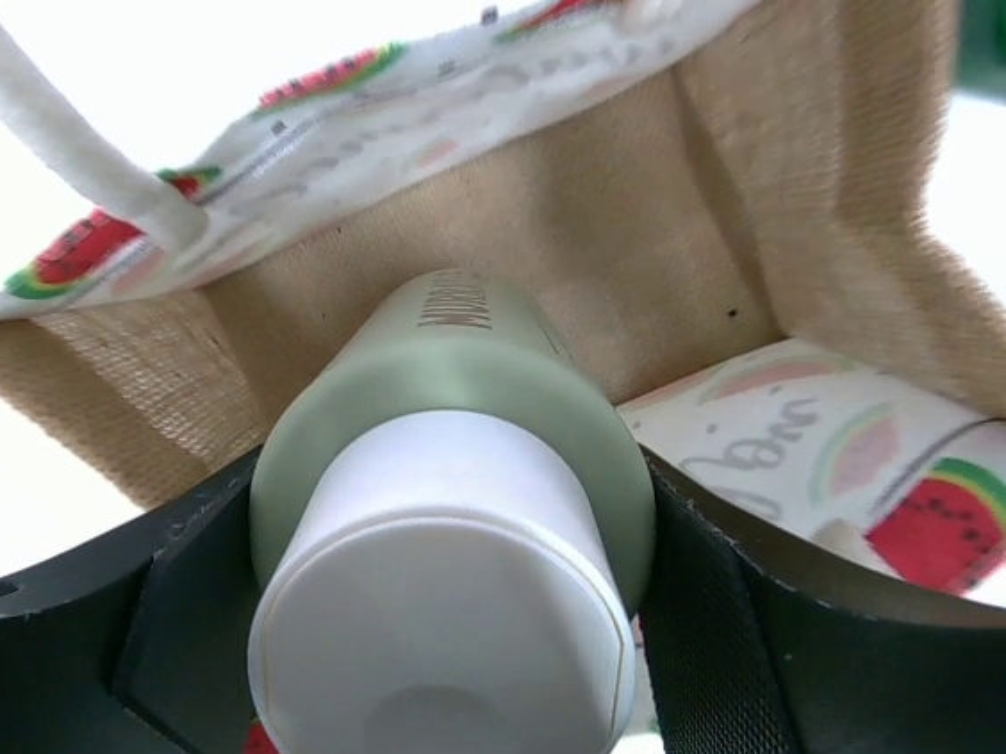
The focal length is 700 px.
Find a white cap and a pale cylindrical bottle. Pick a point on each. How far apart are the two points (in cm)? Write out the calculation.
White cap: pixel (441, 642), depth ~ 7.8 cm
Pale cylindrical bottle: pixel (453, 499), depth ~ 7.9 cm
Gap across the image ~ 1.6 cm
Depth gap = 7.9 - 7.8 = 0.1 cm
Total distance = sqrt(gap across the image**2 + depth gap**2) = sqrt(1.6**2 + 0.1**2) = 1.6 cm
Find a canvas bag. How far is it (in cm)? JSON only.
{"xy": [750, 161], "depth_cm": 20.6}
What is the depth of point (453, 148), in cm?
24.6
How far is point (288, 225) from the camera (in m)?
0.23
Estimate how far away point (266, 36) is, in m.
0.27
